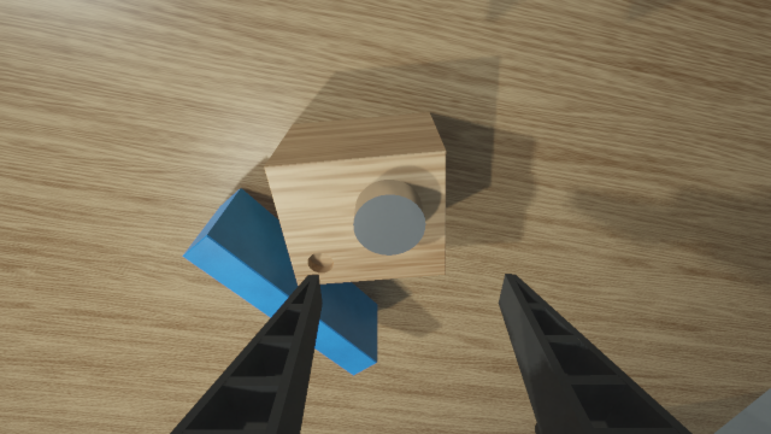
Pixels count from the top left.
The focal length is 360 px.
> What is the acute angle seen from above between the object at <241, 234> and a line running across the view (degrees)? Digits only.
50
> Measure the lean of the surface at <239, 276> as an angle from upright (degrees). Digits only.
90
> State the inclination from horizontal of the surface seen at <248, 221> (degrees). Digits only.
90
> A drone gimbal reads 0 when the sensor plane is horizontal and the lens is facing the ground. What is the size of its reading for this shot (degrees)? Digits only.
32
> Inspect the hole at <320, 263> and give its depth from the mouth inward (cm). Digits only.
0.7
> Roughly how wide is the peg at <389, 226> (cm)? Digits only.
4.0
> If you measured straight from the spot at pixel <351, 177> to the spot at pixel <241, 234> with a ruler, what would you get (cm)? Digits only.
10.8
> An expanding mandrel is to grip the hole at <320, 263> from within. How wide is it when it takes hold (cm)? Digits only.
1.7
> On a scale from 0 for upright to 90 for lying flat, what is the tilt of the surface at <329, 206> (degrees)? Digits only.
90
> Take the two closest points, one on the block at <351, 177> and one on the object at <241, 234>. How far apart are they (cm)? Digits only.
2.0
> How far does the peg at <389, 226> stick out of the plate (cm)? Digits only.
1.8
